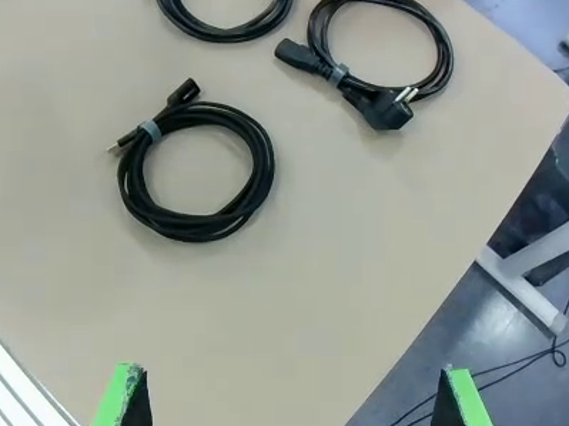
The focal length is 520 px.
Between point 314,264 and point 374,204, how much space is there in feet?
0.258

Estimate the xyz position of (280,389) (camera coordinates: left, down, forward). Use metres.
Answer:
(0.003, 0.142, 0.399)

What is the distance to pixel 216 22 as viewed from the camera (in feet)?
1.691

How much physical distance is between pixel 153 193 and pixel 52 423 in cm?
29.6

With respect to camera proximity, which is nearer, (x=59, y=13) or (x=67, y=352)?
(x=67, y=352)

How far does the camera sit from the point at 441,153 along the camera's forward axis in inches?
19.00

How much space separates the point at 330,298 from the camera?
1.402ft

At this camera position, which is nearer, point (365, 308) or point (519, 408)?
point (365, 308)

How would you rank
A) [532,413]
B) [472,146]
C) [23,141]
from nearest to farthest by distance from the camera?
[23,141], [472,146], [532,413]

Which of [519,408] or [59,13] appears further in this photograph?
[519,408]

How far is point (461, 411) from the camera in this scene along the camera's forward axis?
0.108m

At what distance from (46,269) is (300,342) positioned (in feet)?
0.749

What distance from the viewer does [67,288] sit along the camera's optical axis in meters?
0.413

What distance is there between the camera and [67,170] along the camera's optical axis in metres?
0.448

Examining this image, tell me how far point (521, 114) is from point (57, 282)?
0.488 m

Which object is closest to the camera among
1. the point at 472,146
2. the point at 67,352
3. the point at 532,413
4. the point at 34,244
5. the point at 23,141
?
the point at 67,352

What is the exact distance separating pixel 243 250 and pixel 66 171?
18.1 cm

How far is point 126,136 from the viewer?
0.464m

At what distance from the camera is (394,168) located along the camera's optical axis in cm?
47.3

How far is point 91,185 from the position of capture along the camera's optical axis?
445 mm

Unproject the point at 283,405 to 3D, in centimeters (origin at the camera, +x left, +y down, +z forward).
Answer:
(0.1, 15.4, 39.4)

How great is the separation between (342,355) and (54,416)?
33.8 cm

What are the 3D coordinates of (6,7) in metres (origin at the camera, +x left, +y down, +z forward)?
(0.325, -0.245, 0.511)
